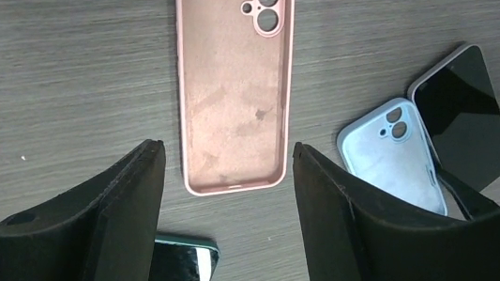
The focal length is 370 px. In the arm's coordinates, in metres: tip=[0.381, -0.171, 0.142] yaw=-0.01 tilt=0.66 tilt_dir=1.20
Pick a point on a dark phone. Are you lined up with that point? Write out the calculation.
Dark phone: pixel (453, 97)
Spot straight below the gripper: (183, 86)
Error right in the picture ≈ 0.242 m
Error up in the picture ≈ -0.022 m
Picture right, in the arm's axes = (cos(yaw), sin(yaw)) = (cos(-0.01), sin(-0.01)) = (1.000, -0.010)
Picture up, in the arm's axes = (-sin(yaw), cos(yaw)) = (0.010, 1.000)
Move = error right · picture right + error up · picture up = 0.242 · (1.000, -0.010) + (-0.022) · (0.010, 1.000) = (0.242, -0.024) m
Goal = tip + move = (0.381, -0.171) + (0.242, -0.024) = (0.623, -0.195) m
Length of the move = √(0.242² + (-0.024)²) = 0.243 m
Lined up (within 0.02 m)? 0.243 ≥ 0.02, so no
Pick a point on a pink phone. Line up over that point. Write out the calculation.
Pink phone: pixel (234, 13)
Spot straight below the gripper: (183, 86)
Error right in the picture ≈ 0.036 m
Error up in the picture ≈ 0.050 m
Picture right, in the arm's axes = (cos(yaw), sin(yaw)) = (cos(-0.01), sin(-0.01)) = (1.000, -0.010)
Picture up, in the arm's axes = (-sin(yaw), cos(yaw)) = (0.010, 1.000)
Move = error right · picture right + error up · picture up = 0.036 · (1.000, -0.010) + 0.050 · (0.010, 1.000) = (0.036, 0.050) m
Goal = tip + move = (0.381, -0.171) + (0.036, 0.050) = (0.417, -0.121) m
Length of the move = √(0.036² + 0.050²) = 0.062 m
Lined up already (within 0.02 m)? 0.062 ≥ 0.02, so no
